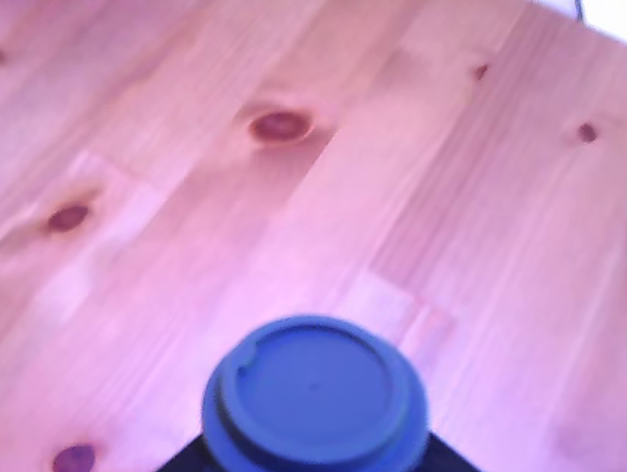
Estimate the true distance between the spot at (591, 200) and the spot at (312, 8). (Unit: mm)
172 mm
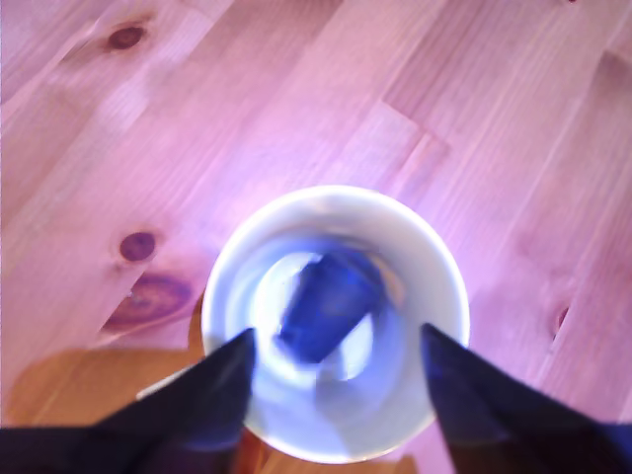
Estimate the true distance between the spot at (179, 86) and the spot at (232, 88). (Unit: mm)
26 mm
